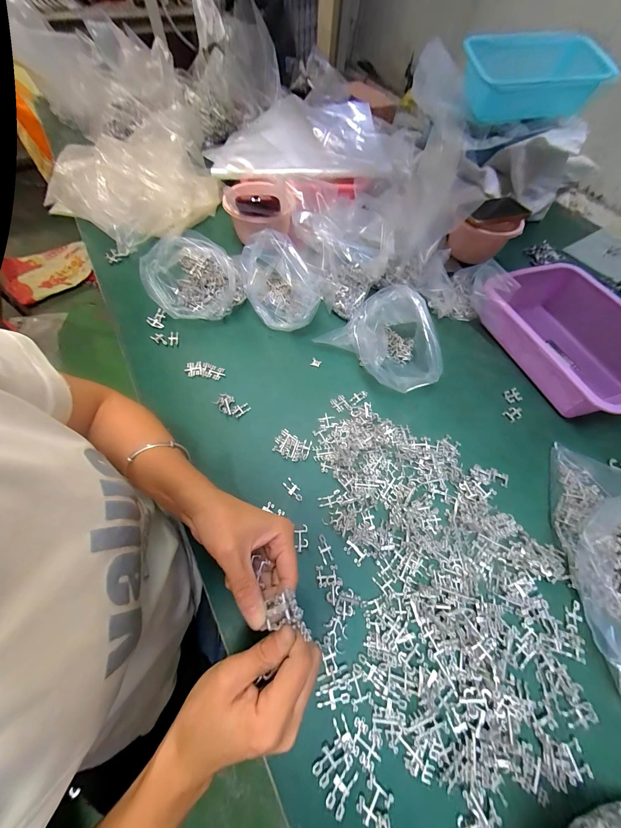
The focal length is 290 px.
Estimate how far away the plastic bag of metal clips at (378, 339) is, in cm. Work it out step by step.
Endpoints: (333, 346), (410, 287)
Real size ≈ 15.9 cm
Size in the image = √((410 - 333)² + (346 - 287)²) = 97 px
Depth = focal length × real size / size in the image = 290 × 15.9 / 97 = 47.5 cm
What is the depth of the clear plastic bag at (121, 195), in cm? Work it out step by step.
Endpoints: (49, 211), (188, 152)
Real size ≈ 36.8 cm
Size in the image = √((188 - 49)² + (211 - 152)²) = 151 px
Depth = focal length × real size / size in the image = 290 × 36.8 / 151 = 70.7 cm
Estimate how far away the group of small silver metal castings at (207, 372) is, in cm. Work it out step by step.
Endpoints: (184, 368), (225, 373)
Real size ≈ 6.9 cm
Size in the image = √((225 - 184)² + (373 - 368)²) = 41 px
Depth = focal length × real size / size in the image = 290 × 6.9 / 41 = 48.8 cm
